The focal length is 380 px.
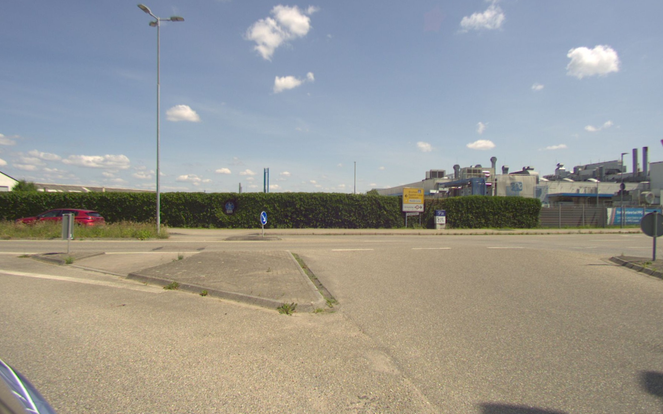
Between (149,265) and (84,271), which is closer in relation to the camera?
(84,271)

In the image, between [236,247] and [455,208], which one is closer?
[236,247]

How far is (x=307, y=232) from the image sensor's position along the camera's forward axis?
25.8m

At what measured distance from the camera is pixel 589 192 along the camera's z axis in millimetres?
68542

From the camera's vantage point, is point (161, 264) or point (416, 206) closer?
point (161, 264)

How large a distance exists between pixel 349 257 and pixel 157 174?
1067 cm

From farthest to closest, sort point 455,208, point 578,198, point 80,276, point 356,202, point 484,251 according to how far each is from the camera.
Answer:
1. point 578,198
2. point 455,208
3. point 356,202
4. point 484,251
5. point 80,276

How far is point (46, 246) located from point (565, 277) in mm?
17414

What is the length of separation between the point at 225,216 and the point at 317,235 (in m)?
7.01

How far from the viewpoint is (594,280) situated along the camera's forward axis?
7902mm

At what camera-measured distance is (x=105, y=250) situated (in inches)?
540

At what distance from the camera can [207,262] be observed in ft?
31.7

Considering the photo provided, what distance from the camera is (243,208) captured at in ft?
85.4

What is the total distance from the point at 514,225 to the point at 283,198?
18.8 meters

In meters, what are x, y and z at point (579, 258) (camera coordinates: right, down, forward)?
(7.35, 1.48, 11.43)

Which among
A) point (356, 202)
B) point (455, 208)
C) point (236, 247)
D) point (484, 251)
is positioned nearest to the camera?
point (484, 251)

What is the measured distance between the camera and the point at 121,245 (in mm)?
15458

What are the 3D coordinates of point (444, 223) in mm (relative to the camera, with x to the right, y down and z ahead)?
(8372, 1214, 28370)

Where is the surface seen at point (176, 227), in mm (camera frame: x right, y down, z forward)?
(-10650, 1380, 25591)

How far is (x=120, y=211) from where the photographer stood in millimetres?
25236

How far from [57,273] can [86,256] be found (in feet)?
7.77

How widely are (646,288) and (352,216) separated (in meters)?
20.6

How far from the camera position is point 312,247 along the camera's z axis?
15.2m
